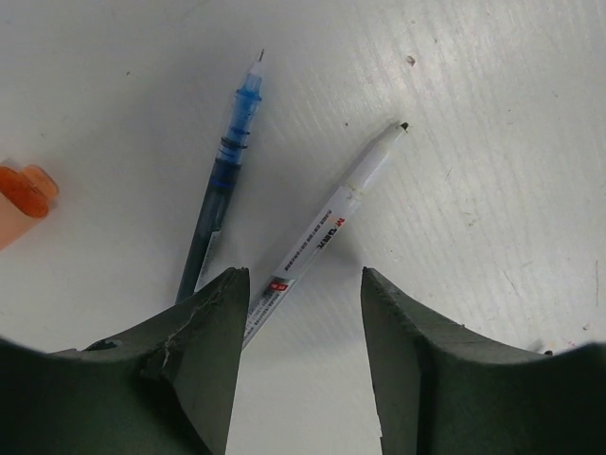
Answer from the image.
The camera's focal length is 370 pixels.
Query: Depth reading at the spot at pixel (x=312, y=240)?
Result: About 14.6 cm
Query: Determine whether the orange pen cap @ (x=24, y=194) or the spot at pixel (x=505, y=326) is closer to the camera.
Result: The orange pen cap @ (x=24, y=194)
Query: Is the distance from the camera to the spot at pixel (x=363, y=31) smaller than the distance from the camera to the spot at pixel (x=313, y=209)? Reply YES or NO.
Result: YES
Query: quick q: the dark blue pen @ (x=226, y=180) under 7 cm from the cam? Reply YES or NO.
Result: NO
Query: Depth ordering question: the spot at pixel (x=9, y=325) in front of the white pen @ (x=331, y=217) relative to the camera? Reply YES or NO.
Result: NO
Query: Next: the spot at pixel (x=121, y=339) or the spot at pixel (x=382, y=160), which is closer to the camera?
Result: The spot at pixel (x=121, y=339)
